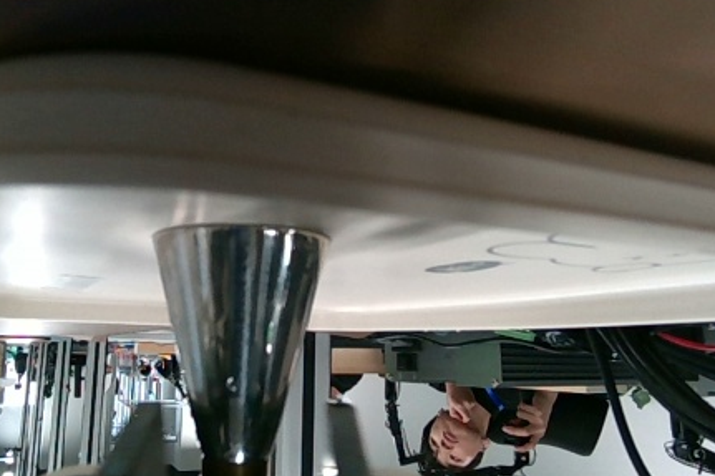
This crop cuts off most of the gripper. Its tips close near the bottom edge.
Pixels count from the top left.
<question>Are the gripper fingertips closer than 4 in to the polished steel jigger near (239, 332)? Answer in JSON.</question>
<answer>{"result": true}</answer>
